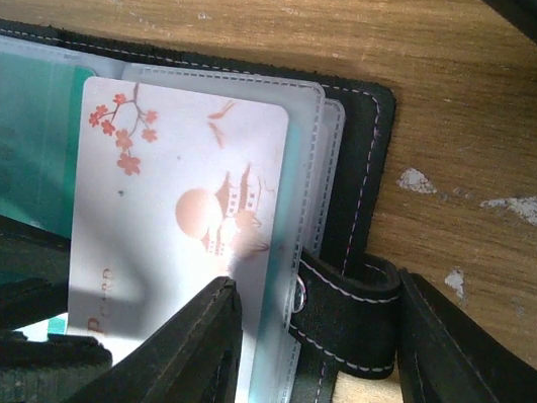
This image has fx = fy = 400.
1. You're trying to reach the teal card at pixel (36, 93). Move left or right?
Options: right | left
left
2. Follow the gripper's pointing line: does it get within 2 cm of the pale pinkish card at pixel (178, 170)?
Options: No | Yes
No
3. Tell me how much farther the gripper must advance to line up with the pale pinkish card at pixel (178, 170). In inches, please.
0.5 in.
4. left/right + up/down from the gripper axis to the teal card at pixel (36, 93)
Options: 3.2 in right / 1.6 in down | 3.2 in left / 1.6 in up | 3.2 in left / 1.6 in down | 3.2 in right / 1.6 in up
3.2 in left / 1.6 in up
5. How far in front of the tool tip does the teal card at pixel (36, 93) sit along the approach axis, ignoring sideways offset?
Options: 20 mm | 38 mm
38 mm
